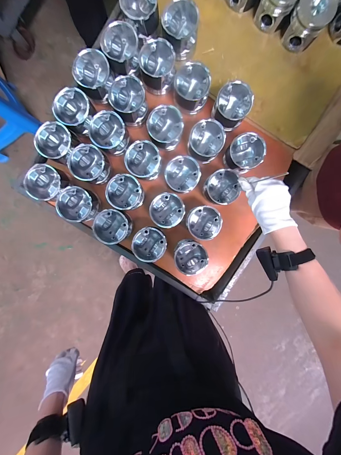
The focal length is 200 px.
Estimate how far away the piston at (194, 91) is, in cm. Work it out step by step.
Edge pixels: (191, 61), (191, 114)
Actual size ≈ 14.4 cm
Size in pixels = 114 - 61 = 53 px
Distance from the camera = focal length · actual size / size in pixels = 200 · 14.4 / 53 = 54.3 cm
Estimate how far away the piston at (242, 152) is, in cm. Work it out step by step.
Edge pixels: (224, 153), (266, 153)
Actual size ≈ 11.7 cm
Size in pixels = 266 - 224 = 42 px
Distance from the camera = focal length · actual size / size in pixels = 200 · 11.7 / 42 = 55.7 cm
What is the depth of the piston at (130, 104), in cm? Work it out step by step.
Edge pixels: (127, 75), (127, 125)
Actual size ≈ 13.7 cm
Size in pixels = 125 - 75 = 50 px
Distance from the camera = focal length · actual size / size in pixels = 200 · 13.7 / 50 = 54.8 cm
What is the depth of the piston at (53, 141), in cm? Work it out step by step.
Edge pixels: (53, 121), (52, 160)
Actual size ≈ 10.9 cm
Size in pixels = √((53 - 52)² + (160 - 121)²) = 39 px
Distance from the camera = focal length · actual size / size in pixels = 200 · 10.9 / 39 = 55.9 cm
